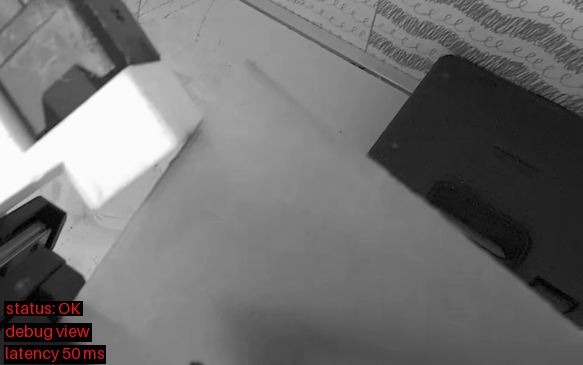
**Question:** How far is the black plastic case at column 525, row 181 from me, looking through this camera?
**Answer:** 53.7 centimetres or so.

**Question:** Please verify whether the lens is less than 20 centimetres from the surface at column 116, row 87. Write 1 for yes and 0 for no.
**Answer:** 1

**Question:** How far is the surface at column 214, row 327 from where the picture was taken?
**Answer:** Somewhere near 12.0 centimetres.

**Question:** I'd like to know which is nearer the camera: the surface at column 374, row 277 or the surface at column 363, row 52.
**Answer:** The surface at column 374, row 277 is nearer the lens.

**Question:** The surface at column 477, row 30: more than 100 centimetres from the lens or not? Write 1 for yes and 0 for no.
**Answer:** 0

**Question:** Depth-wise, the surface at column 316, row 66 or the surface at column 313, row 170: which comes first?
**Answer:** The surface at column 313, row 170, I think.

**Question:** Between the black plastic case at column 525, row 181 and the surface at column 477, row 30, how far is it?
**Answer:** That's roughly 16.1 centimetres.

